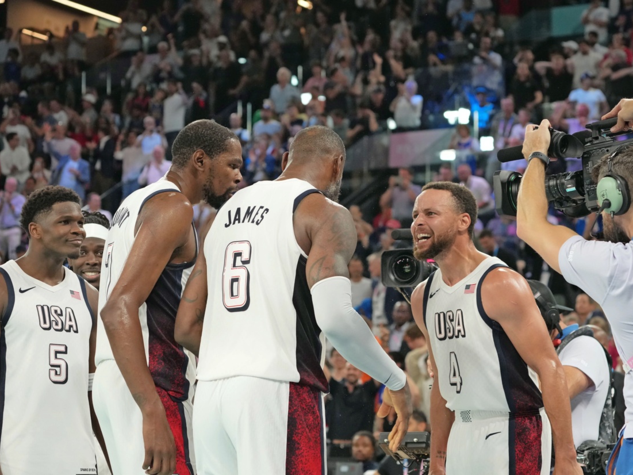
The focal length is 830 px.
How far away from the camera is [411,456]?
4.74 meters

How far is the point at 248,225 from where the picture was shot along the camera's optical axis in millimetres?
3417

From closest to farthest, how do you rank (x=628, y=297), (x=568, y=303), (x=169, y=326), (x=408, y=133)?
(x=628, y=297), (x=169, y=326), (x=568, y=303), (x=408, y=133)

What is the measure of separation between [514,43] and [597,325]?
22.7ft

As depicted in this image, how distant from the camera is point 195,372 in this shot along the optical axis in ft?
12.7

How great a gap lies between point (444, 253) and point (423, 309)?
361 mm

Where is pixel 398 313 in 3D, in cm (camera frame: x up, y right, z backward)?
(-89, 96, -968)

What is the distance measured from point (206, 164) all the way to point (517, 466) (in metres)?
2.10

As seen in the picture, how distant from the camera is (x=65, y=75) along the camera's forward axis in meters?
18.9

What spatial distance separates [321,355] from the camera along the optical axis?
11.2 feet

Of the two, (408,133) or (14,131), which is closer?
(408,133)

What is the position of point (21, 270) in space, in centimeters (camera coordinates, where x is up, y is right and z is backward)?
(-18, -158, -447)

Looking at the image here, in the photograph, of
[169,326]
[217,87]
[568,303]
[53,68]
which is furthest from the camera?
[53,68]

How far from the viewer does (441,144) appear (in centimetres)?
1201

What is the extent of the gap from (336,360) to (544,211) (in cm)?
589

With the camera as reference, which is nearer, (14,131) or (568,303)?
(568,303)

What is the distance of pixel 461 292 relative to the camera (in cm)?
426

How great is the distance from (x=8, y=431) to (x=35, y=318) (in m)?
0.58

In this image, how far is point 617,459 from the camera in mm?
3070

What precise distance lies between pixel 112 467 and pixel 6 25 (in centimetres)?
1824

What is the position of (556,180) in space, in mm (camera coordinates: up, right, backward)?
(242, 1014, -3495)

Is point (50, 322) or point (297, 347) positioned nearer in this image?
point (297, 347)

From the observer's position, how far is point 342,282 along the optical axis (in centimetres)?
317
